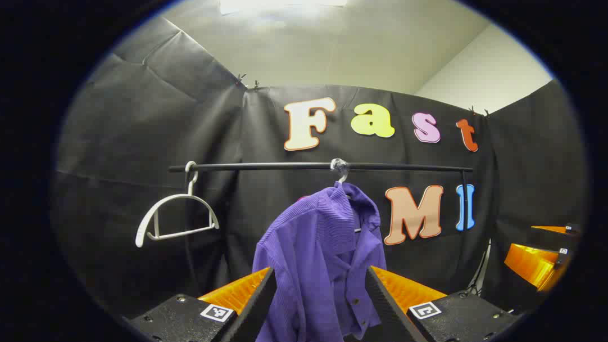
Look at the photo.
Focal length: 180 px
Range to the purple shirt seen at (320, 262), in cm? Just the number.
27.0
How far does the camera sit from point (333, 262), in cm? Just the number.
31.7
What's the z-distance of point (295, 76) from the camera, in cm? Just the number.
201.0
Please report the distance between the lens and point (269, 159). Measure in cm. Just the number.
80.9
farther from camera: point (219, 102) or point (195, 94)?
point (219, 102)
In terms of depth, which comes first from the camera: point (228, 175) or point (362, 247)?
point (362, 247)
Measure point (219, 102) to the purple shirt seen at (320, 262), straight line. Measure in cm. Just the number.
80.5
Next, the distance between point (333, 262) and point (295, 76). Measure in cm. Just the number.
232.4
